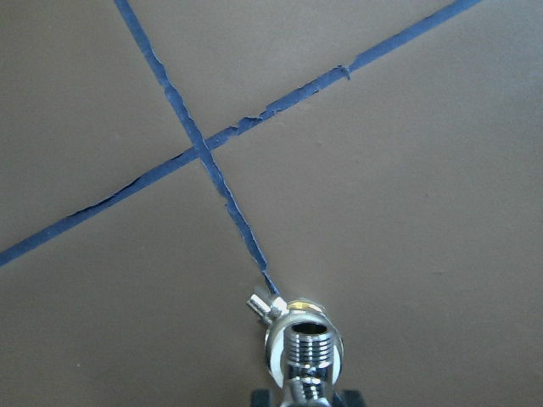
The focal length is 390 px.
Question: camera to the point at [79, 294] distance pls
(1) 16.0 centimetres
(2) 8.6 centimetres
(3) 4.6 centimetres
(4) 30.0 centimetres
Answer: 4

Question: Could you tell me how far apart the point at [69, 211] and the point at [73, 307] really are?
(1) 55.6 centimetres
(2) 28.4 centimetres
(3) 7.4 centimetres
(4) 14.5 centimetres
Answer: 3

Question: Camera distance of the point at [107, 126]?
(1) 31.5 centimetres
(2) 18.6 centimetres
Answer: 1

